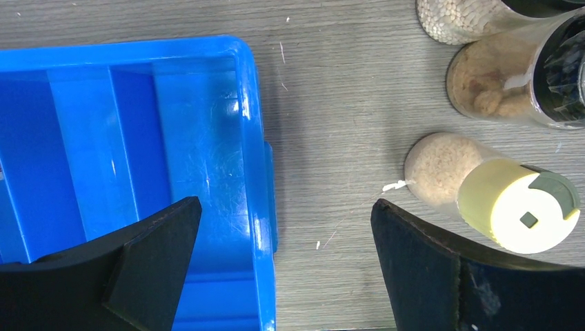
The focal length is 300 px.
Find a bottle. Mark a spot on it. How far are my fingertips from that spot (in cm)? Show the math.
Where the fingertips would meet: pixel (282, 205), depth ≈ 14.9 cm
Bottle: pixel (512, 199), depth ≈ 15.4 cm
Forward = object depth − fingertip depth = 15.4 − 14.9 = 0.5 cm
Right of the fingertips ≈ 12.0 cm
Down from the fingertips ≈ -0.2 cm
Distance = √(forward² + right² + down²) = √(0.5² + 12.0² + (-0.2)²) = 12.0 cm
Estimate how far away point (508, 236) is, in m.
0.159
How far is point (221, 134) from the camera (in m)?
0.249
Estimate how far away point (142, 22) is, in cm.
23.1
